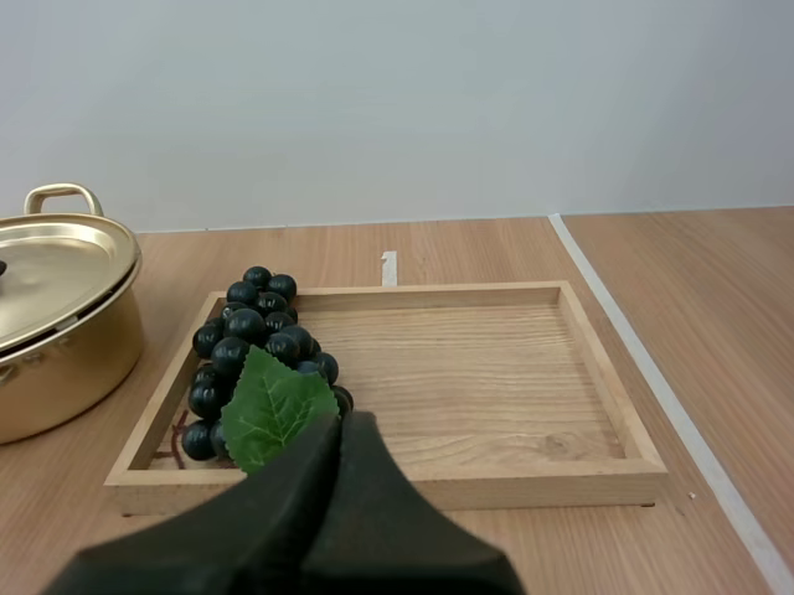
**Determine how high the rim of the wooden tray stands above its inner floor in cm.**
1.6

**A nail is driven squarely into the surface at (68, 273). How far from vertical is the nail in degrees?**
10

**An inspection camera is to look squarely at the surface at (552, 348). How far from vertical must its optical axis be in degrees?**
1

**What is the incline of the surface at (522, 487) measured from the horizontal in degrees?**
86

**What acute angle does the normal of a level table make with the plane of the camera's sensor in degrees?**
35

